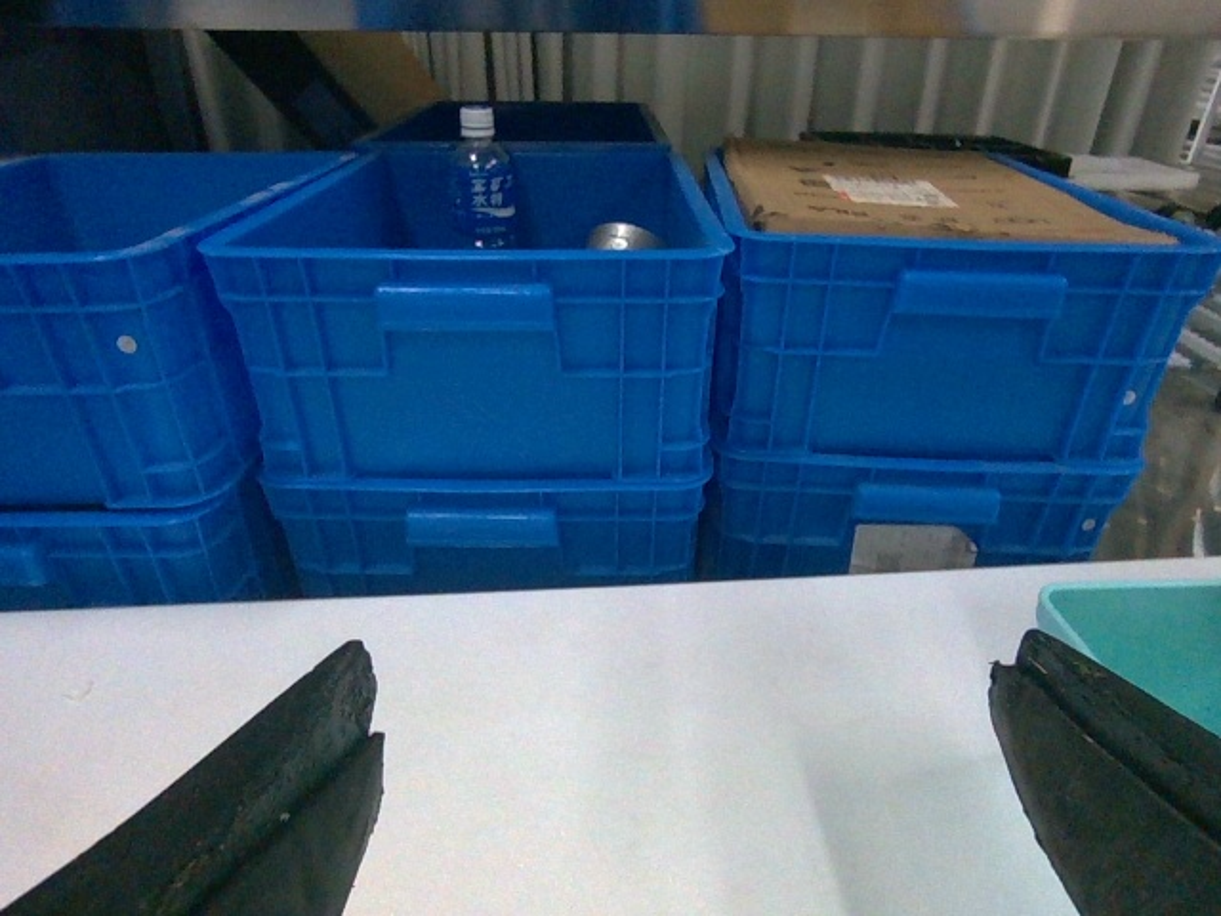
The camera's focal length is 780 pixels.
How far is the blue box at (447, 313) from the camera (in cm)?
46.9
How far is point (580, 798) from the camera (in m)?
0.376
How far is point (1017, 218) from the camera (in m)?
0.589
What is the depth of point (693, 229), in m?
0.545
